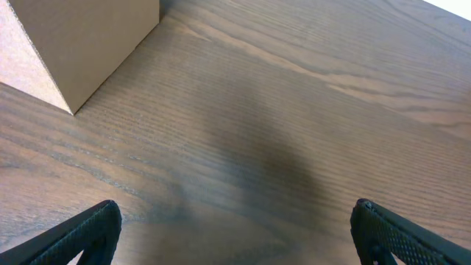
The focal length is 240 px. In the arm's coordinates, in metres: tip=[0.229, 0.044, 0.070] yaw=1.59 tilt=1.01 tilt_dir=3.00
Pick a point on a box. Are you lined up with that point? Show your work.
Box: at (69, 39)
Where the gripper would land if it went straight down: (203, 243)
Gap right in the image: about -0.104 m
Gap up in the image: about 0.108 m
Image right, in the arm's axes = (cos(yaw), sin(yaw)) = (cos(1.59), sin(1.59)) = (-0.019, 1.000)
Image up, in the arm's axes = (-sin(yaw), cos(yaw)) = (-1.000, -0.019)
Move = gap right * image right + gap up * image up = -0.104 * (-0.019, 1.000) + 0.108 * (-1.000, -0.019) = (-0.106, -0.106) m
Target = tip + move = (0.229, 0.044) + (-0.106, -0.106) = (0.123, -0.062) m
Distance to move = sqrt((-0.106)^2 + (-0.106)^2) = 0.150 m
Lined up (within 0.02 m)? 0.150 >= 0.02, so no
